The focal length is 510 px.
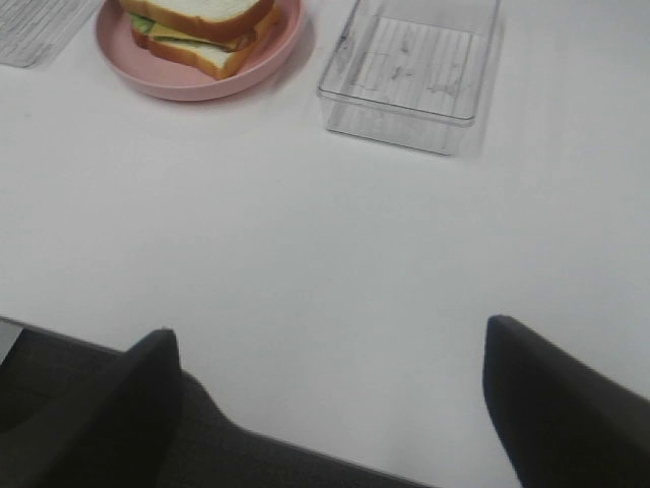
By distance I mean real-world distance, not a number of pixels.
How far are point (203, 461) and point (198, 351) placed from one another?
0.228 feet

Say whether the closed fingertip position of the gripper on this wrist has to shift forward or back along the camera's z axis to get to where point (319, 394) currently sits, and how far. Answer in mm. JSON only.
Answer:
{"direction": "forward", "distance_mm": 215}

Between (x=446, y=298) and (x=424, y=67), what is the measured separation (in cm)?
24.9

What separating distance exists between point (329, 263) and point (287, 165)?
10.4 cm

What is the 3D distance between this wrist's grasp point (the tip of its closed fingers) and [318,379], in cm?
23.2

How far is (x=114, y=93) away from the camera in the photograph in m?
0.488

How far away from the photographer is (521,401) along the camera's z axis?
0.101m

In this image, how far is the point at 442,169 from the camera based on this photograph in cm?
43.7

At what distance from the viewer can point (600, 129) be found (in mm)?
459

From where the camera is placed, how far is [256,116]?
47.2cm

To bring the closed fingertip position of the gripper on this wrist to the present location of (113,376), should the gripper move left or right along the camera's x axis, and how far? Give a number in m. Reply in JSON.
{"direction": "left", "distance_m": 0.039}

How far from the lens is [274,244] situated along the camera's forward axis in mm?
398

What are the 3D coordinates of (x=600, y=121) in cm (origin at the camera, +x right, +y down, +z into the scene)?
(24.9, -9.4, 46.4)

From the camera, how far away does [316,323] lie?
362 millimetres

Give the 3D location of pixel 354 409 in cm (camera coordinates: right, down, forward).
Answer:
(1.9, 11.9, 33.0)

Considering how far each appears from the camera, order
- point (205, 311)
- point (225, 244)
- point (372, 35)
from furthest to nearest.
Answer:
point (372, 35)
point (225, 244)
point (205, 311)

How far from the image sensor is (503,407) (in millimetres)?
110

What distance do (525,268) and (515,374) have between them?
0.993 ft

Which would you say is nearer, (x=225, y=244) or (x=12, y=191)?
(x=225, y=244)

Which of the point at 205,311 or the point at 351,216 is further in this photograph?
the point at 351,216

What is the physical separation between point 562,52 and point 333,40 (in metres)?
0.230

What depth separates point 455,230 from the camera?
403mm

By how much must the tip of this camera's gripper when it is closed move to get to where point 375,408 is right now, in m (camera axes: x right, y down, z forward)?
(0.032, 0.087, 0.210)

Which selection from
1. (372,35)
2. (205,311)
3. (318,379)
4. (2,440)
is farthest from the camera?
(372,35)

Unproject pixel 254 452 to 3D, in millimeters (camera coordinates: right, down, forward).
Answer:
(-44, 142, 320)

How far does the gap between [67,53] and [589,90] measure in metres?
0.514

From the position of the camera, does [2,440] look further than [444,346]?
No
